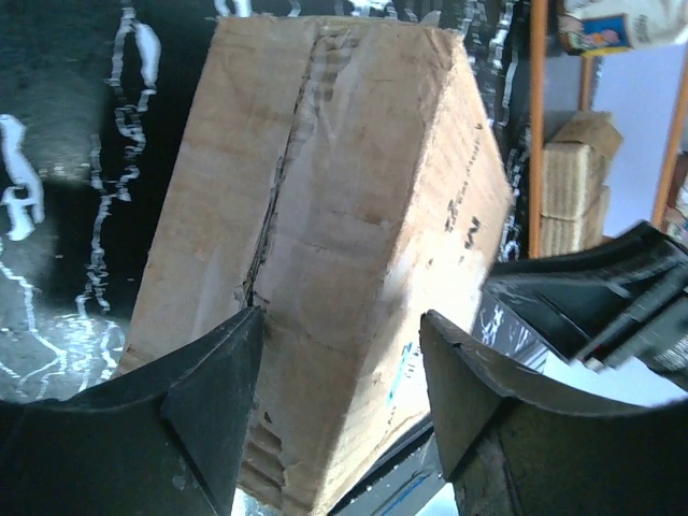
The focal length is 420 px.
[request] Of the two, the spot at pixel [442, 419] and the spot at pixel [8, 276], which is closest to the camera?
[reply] spot at pixel [442, 419]
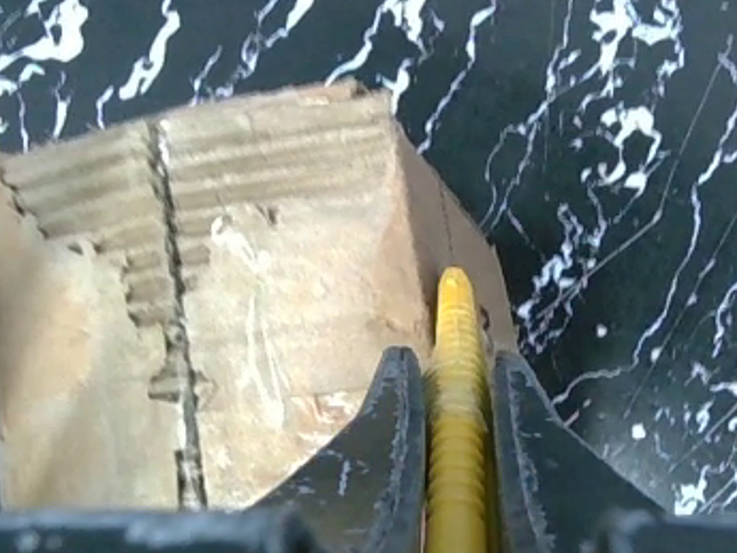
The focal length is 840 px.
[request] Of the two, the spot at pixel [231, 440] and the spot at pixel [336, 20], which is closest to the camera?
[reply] spot at pixel [231, 440]
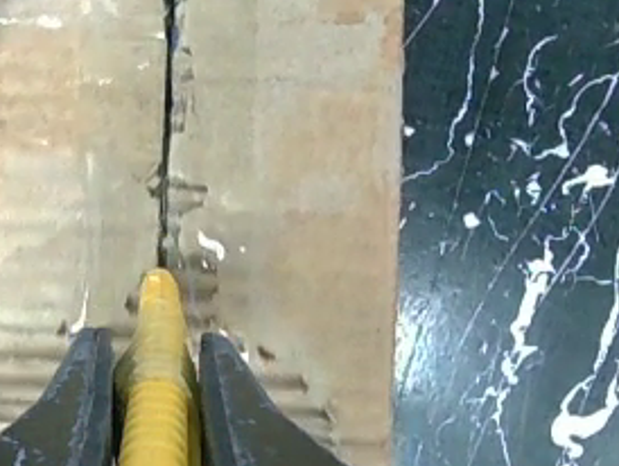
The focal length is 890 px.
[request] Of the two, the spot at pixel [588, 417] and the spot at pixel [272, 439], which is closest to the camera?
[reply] spot at pixel [272, 439]
